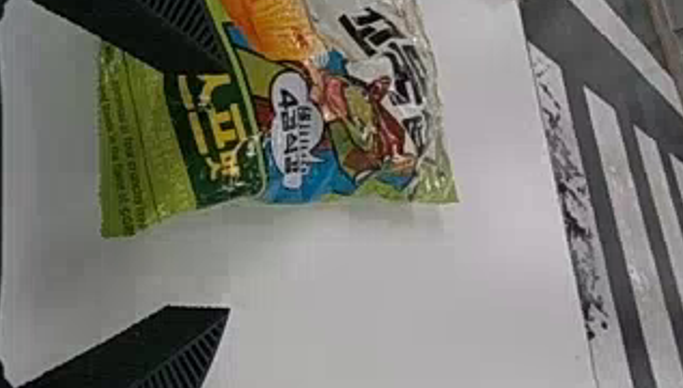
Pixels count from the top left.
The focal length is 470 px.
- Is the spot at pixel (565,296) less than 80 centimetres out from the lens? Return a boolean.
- True
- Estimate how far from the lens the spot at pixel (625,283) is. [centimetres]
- Approximately 249.9 centimetres.
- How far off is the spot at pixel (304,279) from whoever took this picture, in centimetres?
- Approximately 27.0 centimetres.
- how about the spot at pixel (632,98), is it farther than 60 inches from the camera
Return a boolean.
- True
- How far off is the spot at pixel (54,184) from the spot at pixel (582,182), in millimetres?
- Approximately 2743 millimetres.
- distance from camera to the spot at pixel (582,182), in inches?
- Approximately 99.0 inches.
